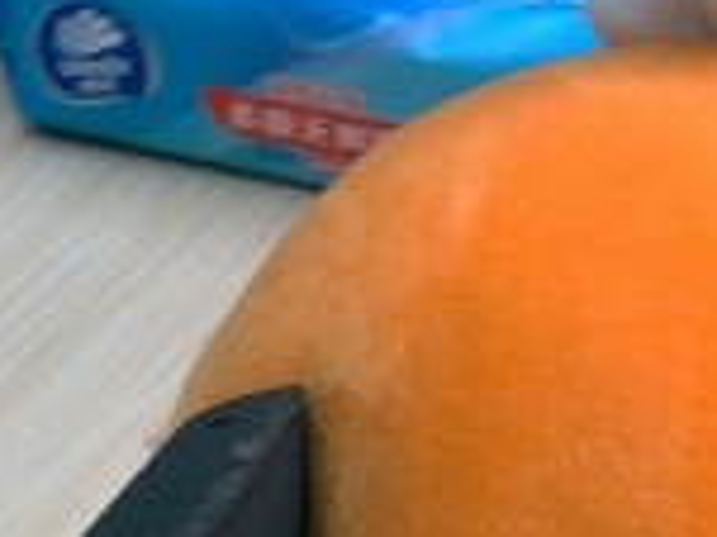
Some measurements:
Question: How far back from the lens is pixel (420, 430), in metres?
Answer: It's 0.089 metres away.

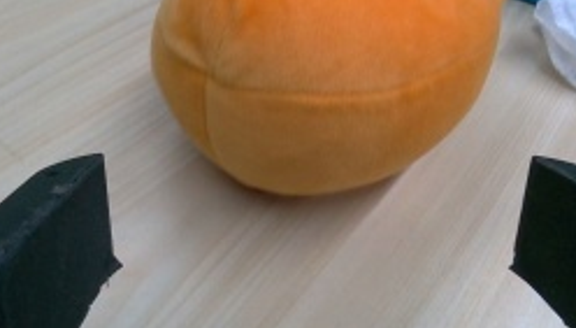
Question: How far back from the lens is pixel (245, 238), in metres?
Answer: It's 0.201 metres away.

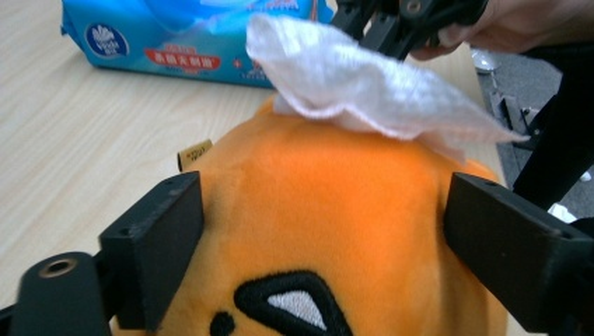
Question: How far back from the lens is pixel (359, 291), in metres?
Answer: It's 0.079 metres away.

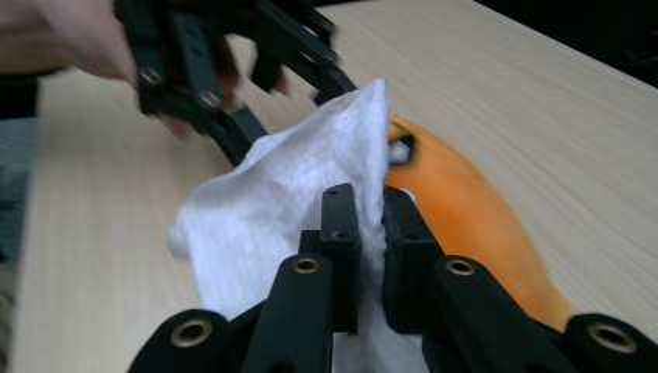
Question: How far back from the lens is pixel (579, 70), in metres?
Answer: It's 0.398 metres away.

